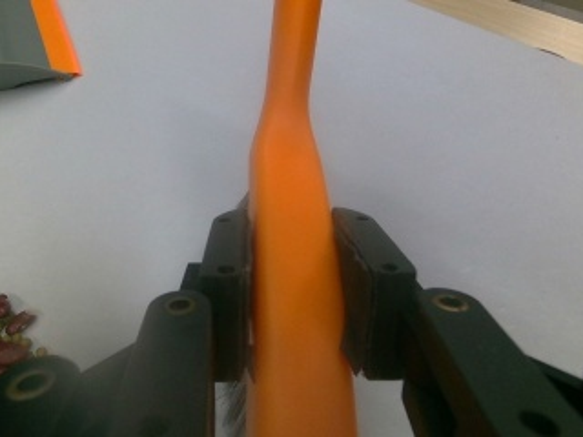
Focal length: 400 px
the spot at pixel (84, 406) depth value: 5.4 cm
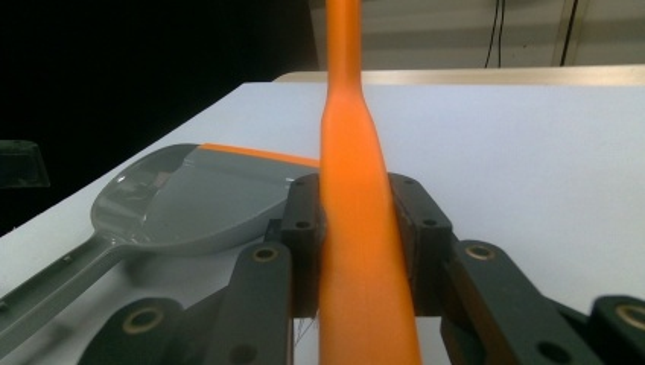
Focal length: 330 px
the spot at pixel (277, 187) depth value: 26.4 cm
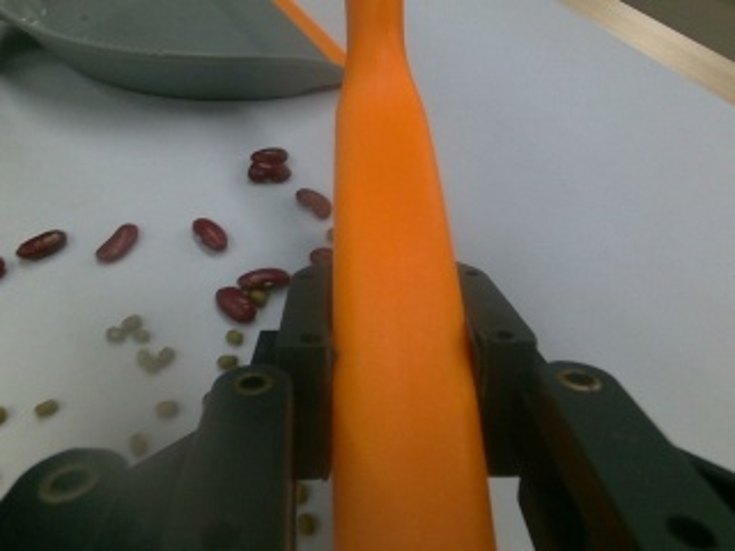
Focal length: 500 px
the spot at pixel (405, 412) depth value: 7.4 cm
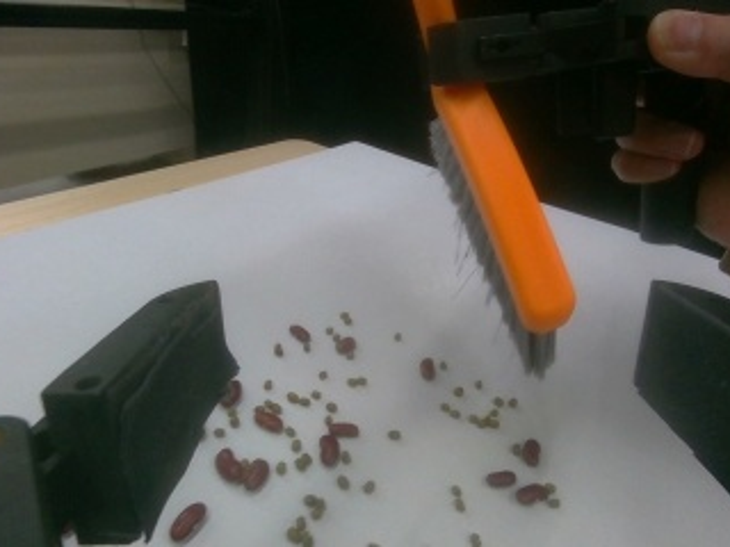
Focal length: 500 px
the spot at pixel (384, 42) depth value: 108.5 cm
